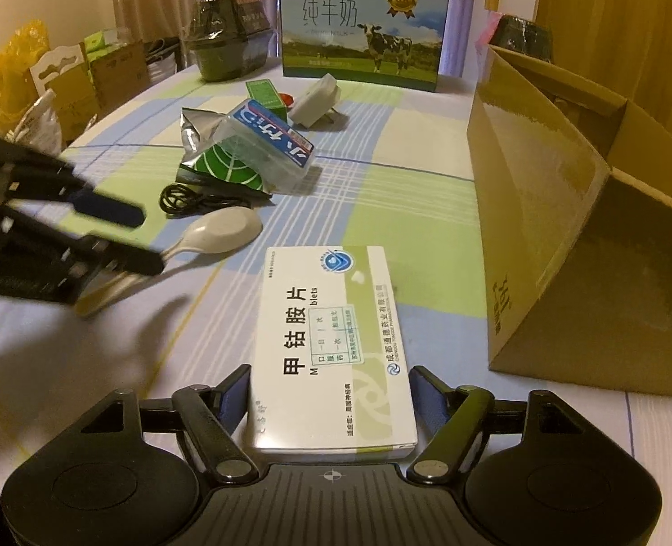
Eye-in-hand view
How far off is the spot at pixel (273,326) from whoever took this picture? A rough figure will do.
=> Roughly 14 cm from the viewpoint.
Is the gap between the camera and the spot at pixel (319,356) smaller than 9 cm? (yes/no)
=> No.
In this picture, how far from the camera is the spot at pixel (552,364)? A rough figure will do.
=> That's 15 cm.
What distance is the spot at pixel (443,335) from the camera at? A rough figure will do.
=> It's 19 cm away.
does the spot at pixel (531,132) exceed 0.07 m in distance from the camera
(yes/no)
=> Yes.
